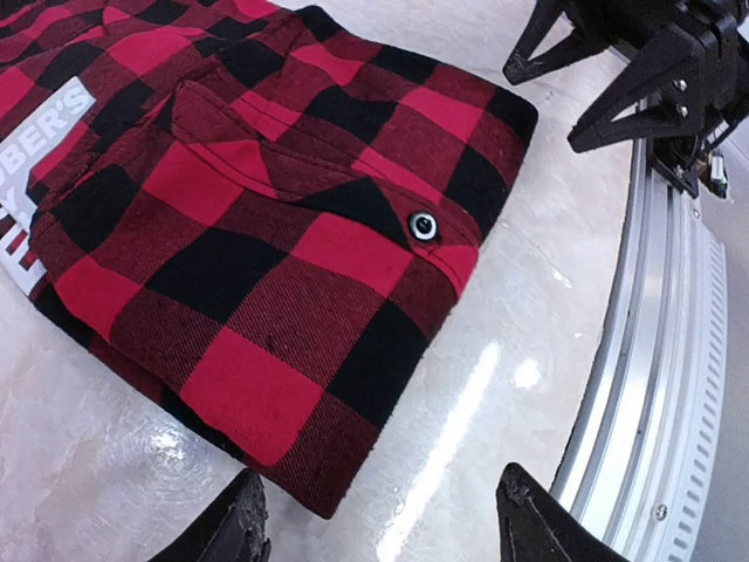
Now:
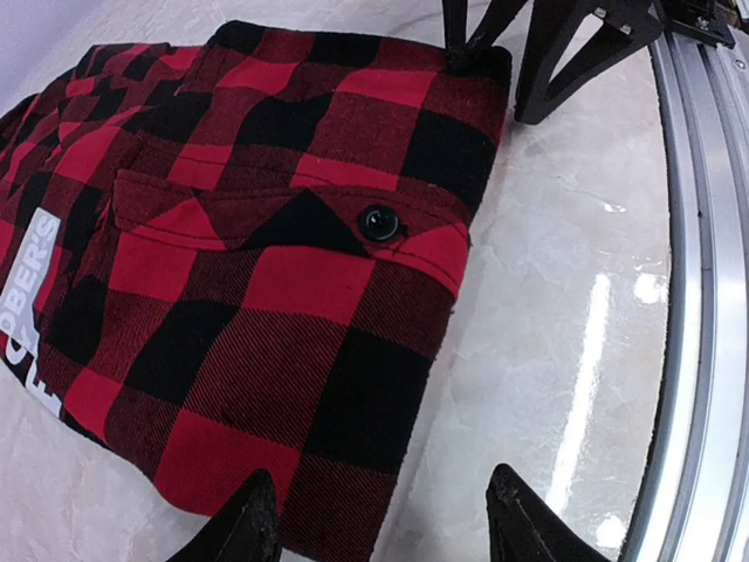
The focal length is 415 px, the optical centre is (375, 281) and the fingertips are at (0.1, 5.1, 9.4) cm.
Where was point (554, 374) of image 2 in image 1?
[502, 391]
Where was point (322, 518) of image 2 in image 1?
[323, 452]
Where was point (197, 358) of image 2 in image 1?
[245, 286]
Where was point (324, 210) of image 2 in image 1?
[382, 200]
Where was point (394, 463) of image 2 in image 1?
[383, 421]
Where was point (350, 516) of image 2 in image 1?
[342, 458]
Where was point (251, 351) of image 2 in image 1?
[302, 294]
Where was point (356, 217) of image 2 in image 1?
[407, 215]
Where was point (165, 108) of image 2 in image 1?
[239, 48]
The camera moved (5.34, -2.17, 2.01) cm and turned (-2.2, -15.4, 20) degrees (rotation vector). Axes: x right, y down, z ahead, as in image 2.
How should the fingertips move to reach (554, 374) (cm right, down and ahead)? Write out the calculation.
In image 1: (502, 391)
Lens distortion: noticeable, but triangulation still works here
Without the rotation = (502, 391) rotated by (2.2, 15.4, -20) degrees = (668, 311)
Parallax in x = 668 - 554 = 114 px
Pixels from centre = 668 - 375 = 293 px
Depth = (focal length * move right - pixels from centre * move ahead) / parallax = (415 * 5.34 - 293 * 2.01) / 114 = (2216.1 - 588.93) / 114 = 1627.17 / 114 = 14.3 cm
Right of the camera: about 6.7 cm
Down from the camera: about 3.5 cm
Offset = (right, down, depth) - fingertips = (6.7, 3.5, 14.3) - (0.1, 5.1, 9.4) = (6.6, -1.6, 4.9) cm
Between the fingers? no
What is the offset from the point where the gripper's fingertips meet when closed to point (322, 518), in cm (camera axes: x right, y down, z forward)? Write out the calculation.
In image 1: (323, 452)
Lens distortion: noticeable, but triangulation still works here
Without the rotation = (323, 452) rotated by (2.2, 15.4, -20) degrees = (493, 425)
Parallax in x = 493 - 322 = 171 px
Pixels from centre = 493 - 375 = 118 px
Depth = (focal length * move right - pixels from centre * move ahead) / parallax = (415 * 5.34 - 118 * 2.01) / 171 = (2216.1 - 237.18) / 171 = 1978.92 / 171 = 11.6 cm
Right of the camera: about -1.7 cm
Down from the camera: about 7.5 cm
Offset = (right, down, depth) - fingertips = (-1.7, 7.5, 11.6) - (0.1, 5.1, 9.4) = (-1.8, 2.4, 2.2) cm
Between the fingers? no
